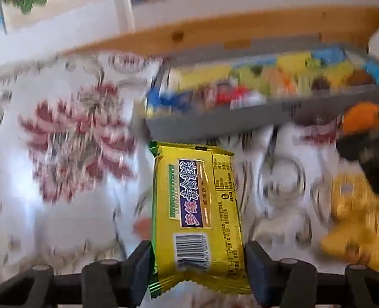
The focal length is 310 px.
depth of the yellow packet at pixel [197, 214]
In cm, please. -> 16.5 cm
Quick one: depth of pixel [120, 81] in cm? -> 44.3 cm
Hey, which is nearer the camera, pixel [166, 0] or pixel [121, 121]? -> pixel [121, 121]
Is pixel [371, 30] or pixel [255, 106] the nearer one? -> pixel [255, 106]
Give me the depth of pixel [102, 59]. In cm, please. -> 46.9 cm
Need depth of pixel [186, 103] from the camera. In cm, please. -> 42.6 cm
